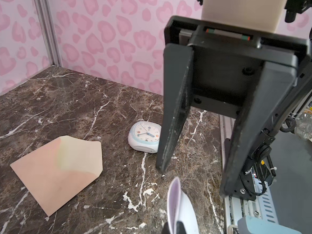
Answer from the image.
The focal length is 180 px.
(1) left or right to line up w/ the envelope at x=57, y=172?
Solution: It's left for the envelope at x=57, y=172.
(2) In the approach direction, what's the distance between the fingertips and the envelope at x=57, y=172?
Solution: The envelope at x=57, y=172: 26 centimeters.
